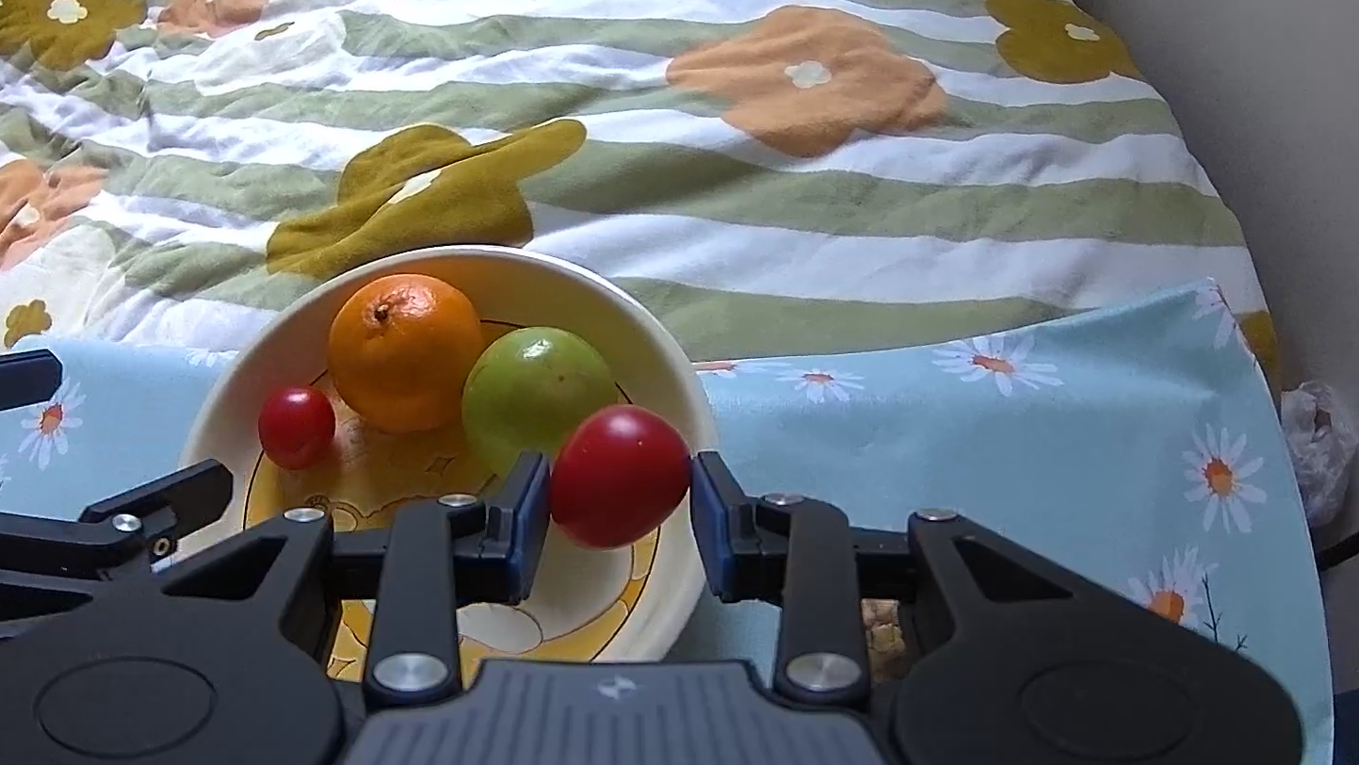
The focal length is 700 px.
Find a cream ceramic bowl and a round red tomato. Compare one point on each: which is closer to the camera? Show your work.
Cream ceramic bowl: at (682, 374), depth: about 23.8 cm
Round red tomato: at (618, 478), depth: about 13.5 cm
Comparison: 13.5 < 23.8
Closer: round red tomato
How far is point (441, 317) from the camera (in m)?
0.243
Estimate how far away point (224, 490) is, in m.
0.167
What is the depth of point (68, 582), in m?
0.101
